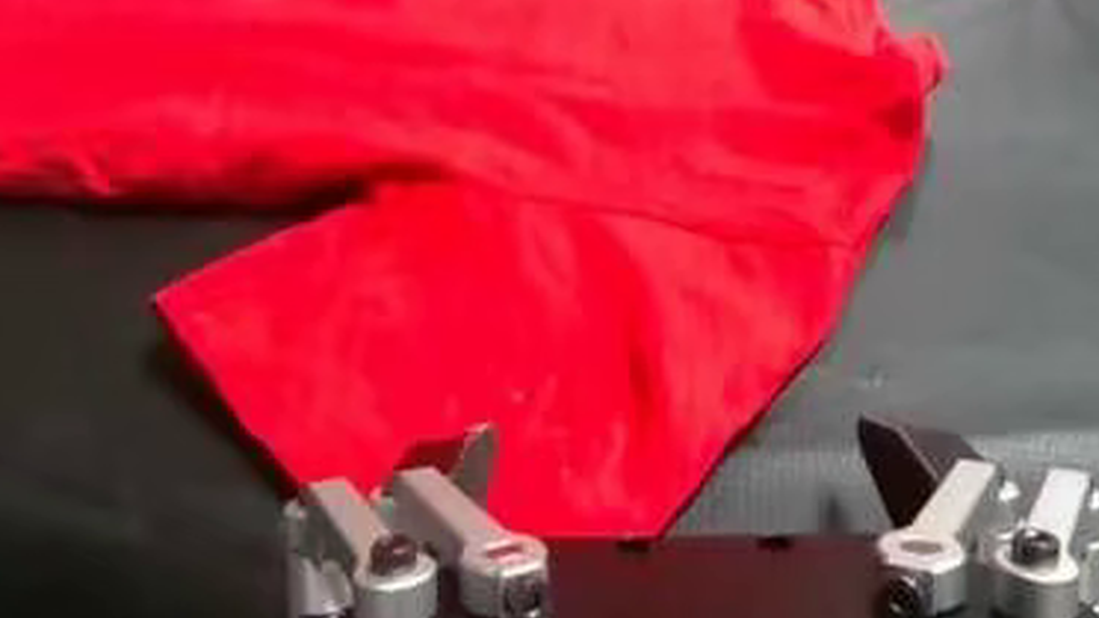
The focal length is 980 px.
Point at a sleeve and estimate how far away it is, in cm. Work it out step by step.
Pixel: (542, 320)
Edges: (161, 301), (767, 403)
Size in pixels = sqrt((767 - 161)**2 + (403 - 301)**2) = 615 px
Actual size ~ 17.1 cm
Distance = focal length * actual size / size in pixels = 980 * 17.1 / 615 = 27.2 cm
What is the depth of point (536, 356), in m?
0.26
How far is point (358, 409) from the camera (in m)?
0.25
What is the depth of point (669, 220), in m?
0.30
